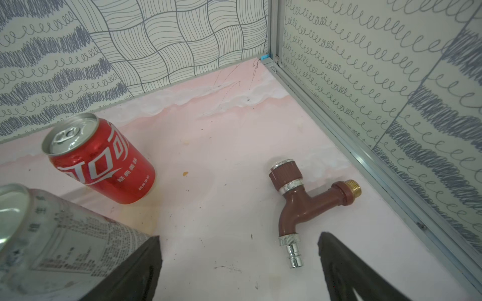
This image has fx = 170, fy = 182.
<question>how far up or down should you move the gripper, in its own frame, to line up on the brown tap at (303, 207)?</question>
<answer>down 0.055 m</answer>
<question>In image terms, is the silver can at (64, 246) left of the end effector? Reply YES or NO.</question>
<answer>YES</answer>
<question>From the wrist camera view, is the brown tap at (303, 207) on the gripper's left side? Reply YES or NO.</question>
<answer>NO</answer>
